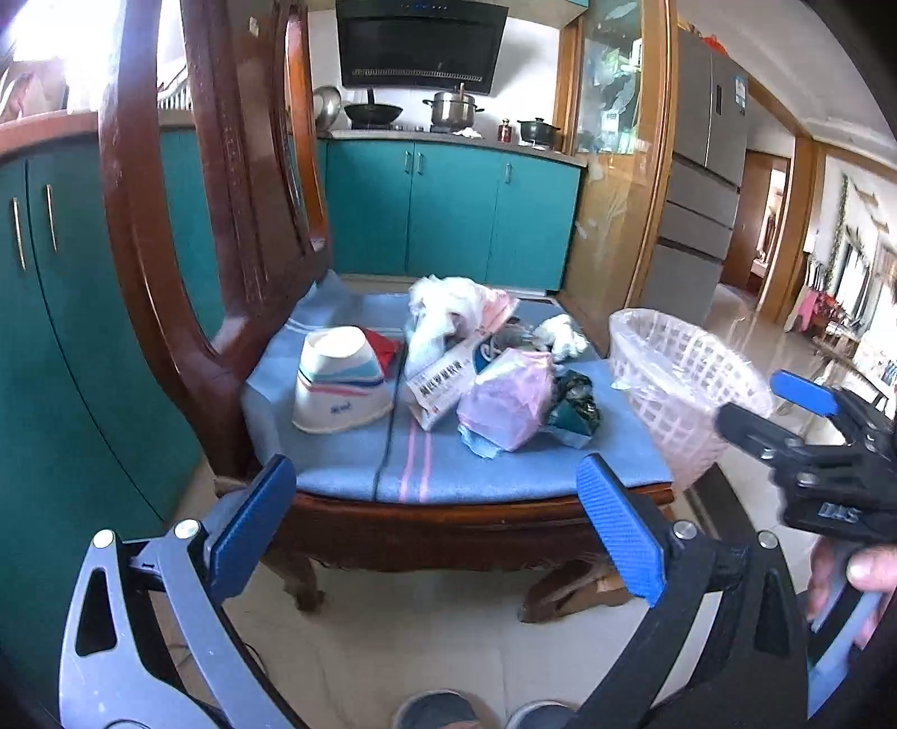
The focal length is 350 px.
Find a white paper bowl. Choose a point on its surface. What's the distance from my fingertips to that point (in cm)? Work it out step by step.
Where the fingertips would meet: at (433, 451), depth ≈ 13.1 cm
White paper bowl: at (343, 391), depth ≈ 28.7 cm
Ahead = object depth - fingertip depth = 28.7 - 13.1 = 15.6 cm
Right of the fingertips ≈ -7.7 cm
Down from the fingertips ≈ -1.0 cm
Total distance = √(ahead² + right² + down²) = √(15.6² + (-7.7)² + (-1.0)²) = 17.4 cm
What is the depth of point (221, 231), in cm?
24.3
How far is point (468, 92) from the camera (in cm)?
157.1
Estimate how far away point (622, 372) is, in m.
0.388
